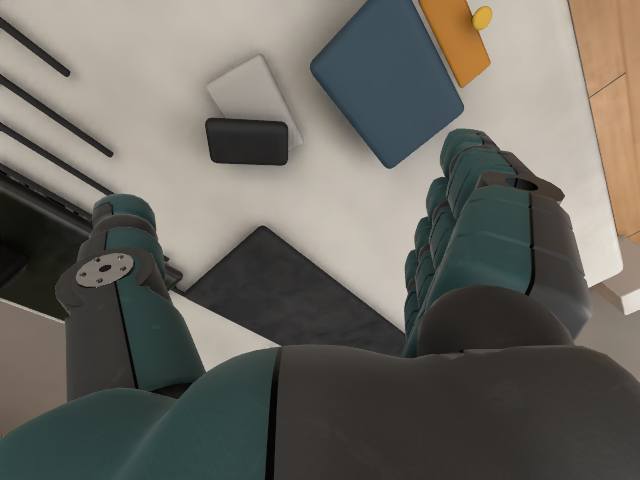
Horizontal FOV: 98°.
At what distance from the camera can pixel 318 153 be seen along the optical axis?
353 millimetres

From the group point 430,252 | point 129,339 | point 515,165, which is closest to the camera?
point 129,339

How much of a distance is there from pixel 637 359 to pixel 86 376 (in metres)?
2.35

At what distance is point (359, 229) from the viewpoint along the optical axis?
43.2 cm

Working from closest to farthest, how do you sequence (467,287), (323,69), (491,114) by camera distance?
(467,287) → (323,69) → (491,114)

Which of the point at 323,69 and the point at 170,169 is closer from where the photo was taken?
the point at 323,69

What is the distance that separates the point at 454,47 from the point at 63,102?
398 mm

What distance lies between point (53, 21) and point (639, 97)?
1764mm

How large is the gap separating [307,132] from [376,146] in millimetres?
89

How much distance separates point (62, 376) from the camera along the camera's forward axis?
869mm

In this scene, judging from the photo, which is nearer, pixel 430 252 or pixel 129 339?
pixel 129 339

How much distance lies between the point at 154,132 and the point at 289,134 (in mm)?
156

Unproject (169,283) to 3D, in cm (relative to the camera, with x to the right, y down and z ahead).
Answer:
(-23.8, 6.9, 43.8)

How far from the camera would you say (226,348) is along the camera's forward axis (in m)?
0.59

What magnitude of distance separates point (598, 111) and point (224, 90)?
1514 millimetres

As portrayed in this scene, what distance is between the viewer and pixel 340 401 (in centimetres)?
2.8

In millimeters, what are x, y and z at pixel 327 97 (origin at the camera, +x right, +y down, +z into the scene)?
(9, -162, 315)

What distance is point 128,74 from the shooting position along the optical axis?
285 millimetres

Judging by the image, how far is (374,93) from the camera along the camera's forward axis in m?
0.27

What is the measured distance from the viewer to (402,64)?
0.26 meters

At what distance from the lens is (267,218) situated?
15.91 inches

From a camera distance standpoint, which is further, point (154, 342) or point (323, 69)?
point (323, 69)

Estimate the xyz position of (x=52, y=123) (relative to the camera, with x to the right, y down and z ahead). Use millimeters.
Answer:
(-295, -128, 305)
